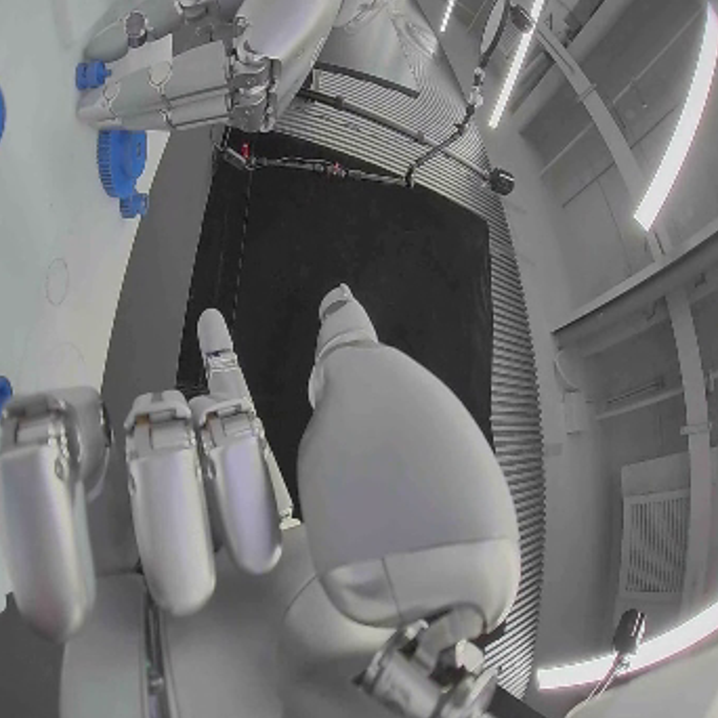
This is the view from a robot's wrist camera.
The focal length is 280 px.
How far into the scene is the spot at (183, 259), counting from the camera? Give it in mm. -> Roughly 430 millimetres.
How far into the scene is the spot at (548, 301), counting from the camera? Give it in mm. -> Roughly 1915 millimetres.
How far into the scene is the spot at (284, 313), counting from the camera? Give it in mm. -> Roughly 957 millimetres.
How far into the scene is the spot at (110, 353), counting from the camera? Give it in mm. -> Roughly 182 millimetres.
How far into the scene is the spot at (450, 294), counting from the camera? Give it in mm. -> Roughly 1313 millimetres.
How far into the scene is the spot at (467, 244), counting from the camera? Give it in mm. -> Roughly 1389 millimetres.
